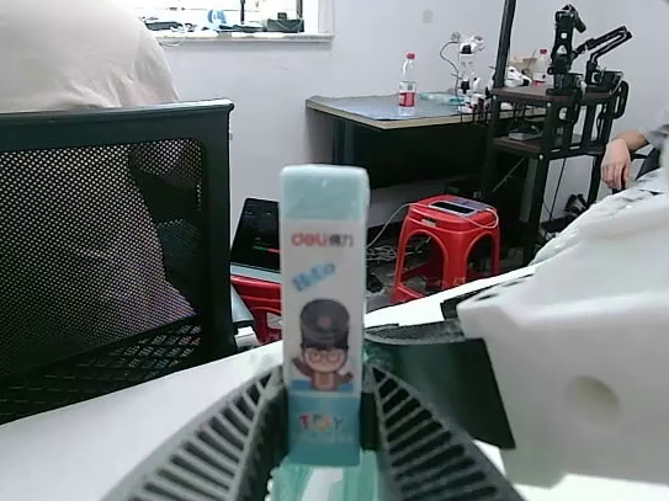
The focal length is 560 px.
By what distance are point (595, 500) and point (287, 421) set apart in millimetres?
302

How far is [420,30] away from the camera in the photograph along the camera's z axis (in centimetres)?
255.0

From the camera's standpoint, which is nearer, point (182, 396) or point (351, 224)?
point (351, 224)

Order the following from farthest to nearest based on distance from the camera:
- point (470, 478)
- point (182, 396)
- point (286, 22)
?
point (286, 22)
point (182, 396)
point (470, 478)

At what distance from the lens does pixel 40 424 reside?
1.298ft

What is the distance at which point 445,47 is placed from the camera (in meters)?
2.61

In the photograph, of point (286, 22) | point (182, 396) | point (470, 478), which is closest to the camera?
point (470, 478)

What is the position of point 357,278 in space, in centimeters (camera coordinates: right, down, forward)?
(0.5, 0.6, 11.7)

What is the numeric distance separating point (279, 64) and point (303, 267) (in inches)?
89.16

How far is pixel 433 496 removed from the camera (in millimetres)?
88

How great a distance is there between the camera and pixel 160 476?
89mm

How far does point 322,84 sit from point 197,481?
239.7 centimetres

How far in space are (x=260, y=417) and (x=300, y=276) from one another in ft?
0.10

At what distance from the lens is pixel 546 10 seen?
8.521 ft

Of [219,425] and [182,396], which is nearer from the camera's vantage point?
[219,425]

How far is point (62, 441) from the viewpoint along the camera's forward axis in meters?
0.38

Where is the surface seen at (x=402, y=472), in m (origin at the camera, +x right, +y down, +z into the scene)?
(0.011, 0.038, 0.094)

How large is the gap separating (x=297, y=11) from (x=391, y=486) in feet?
8.01

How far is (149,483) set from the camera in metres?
0.09

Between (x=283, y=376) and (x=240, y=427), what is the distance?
0.74 inches

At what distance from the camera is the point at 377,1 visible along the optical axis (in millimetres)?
2414

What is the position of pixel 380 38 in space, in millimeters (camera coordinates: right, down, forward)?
(199, -922, 2461)
